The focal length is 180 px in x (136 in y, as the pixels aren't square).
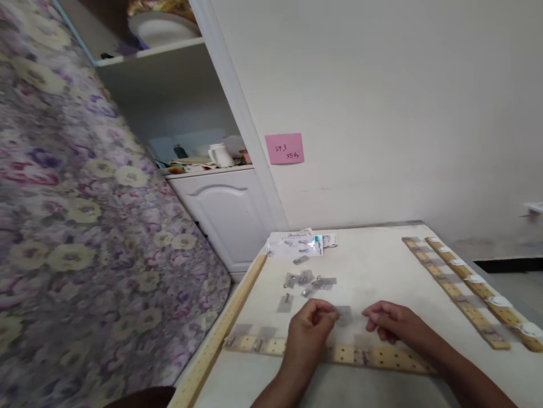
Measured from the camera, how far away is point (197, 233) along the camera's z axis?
3.315 ft

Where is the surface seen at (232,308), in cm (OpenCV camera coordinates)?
(-9.1, 35.4, 51.3)

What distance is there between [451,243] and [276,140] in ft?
3.320

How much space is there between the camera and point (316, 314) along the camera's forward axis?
0.330m

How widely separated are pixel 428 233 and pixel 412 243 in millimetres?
112

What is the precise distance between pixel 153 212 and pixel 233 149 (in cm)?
50.2

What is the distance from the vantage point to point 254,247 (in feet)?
3.400

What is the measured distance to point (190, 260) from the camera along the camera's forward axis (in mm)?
1016

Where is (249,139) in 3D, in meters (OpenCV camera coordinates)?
(-0.074, -0.318, 0.722)

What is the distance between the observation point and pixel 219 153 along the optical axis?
887 mm

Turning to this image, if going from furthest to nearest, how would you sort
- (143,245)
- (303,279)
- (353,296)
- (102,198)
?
(143,245) > (102,198) > (303,279) > (353,296)

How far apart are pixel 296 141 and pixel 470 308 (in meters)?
0.783

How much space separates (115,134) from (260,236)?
74.5cm

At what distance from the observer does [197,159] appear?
92.5 centimetres

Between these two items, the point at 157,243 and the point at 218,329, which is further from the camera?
the point at 157,243

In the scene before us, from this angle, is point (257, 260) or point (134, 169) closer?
point (257, 260)

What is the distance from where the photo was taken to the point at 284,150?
70.9cm

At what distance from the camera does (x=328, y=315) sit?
0.986ft

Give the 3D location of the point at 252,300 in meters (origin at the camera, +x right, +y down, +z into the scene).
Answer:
(-0.046, 0.347, 0.536)

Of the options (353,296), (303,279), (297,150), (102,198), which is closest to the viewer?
(353,296)

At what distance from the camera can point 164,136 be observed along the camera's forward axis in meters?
1.219

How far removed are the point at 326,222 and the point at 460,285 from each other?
21.62 inches
